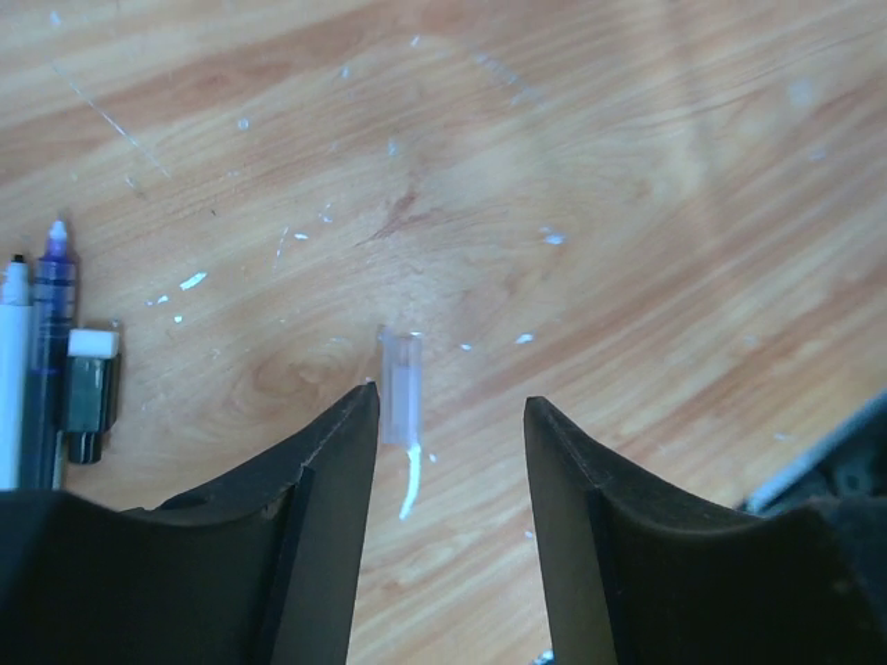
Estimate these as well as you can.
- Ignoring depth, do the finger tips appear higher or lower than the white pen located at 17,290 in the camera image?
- lower
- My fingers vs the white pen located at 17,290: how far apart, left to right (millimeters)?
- left: 126 millimeters
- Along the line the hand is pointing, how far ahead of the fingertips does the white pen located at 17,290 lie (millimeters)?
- 25 millimeters
